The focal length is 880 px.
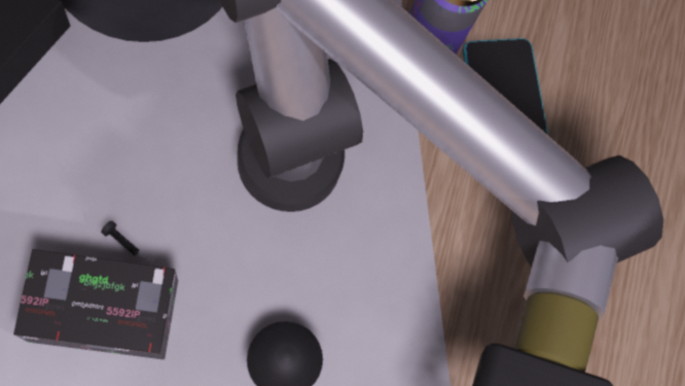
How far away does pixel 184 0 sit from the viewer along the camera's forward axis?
0.807 metres

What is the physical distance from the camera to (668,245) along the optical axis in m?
0.877

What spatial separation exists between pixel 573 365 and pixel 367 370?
9.78 inches

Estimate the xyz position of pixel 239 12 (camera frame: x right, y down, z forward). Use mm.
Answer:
(-70, -122, 600)

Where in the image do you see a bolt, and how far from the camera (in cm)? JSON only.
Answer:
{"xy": [118, 237], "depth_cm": 79.9}

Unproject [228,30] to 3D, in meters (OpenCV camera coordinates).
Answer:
(-0.113, -0.162, 0.881)

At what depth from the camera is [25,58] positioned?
817 mm

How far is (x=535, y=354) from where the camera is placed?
0.605m

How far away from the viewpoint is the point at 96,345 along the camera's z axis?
0.726 meters

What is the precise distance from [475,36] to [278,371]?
16.05 inches

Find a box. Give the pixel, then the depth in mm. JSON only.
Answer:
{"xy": [97, 305], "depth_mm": 734}

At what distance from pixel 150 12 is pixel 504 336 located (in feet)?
1.460

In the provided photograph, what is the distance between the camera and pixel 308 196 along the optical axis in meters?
0.807

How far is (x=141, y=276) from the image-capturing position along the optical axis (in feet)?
2.445

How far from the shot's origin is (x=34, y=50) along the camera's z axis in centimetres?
82.5
